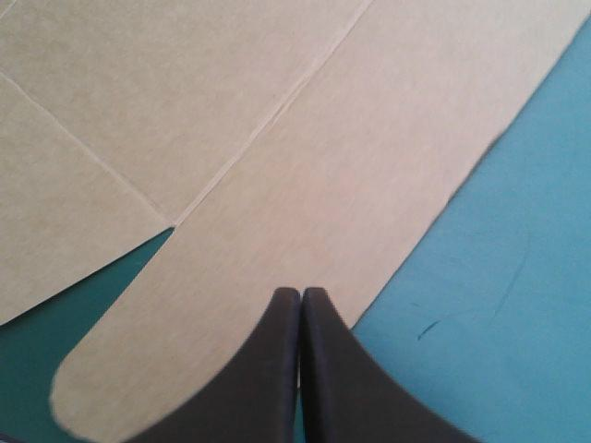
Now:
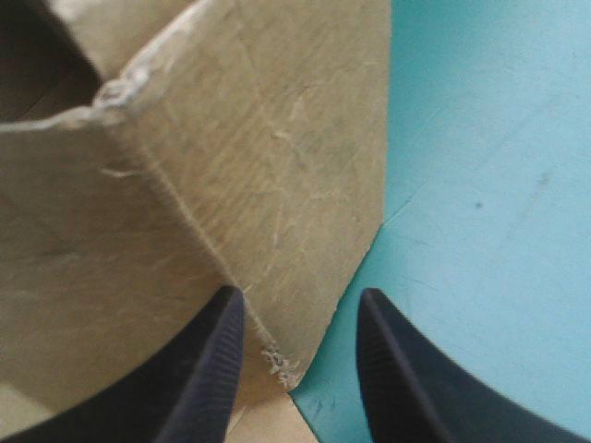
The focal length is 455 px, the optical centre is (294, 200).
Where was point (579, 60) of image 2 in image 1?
out of view
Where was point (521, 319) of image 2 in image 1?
out of view
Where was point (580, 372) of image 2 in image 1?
out of view
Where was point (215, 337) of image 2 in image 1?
on the gripper
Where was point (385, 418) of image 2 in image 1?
on the gripper
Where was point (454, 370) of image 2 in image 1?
on the gripper
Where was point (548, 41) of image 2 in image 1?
out of view
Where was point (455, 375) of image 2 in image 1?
on the gripper
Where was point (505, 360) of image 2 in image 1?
out of view
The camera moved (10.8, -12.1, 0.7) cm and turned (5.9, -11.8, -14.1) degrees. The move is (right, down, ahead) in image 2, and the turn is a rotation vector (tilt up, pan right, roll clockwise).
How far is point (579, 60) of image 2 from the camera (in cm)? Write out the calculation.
In image 1: out of view, so can't triangulate
Estimated depth ≈ 27.3 cm
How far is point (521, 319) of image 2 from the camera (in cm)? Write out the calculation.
In image 1: out of view, so can't triangulate
Estimated depth ≈ 22.1 cm
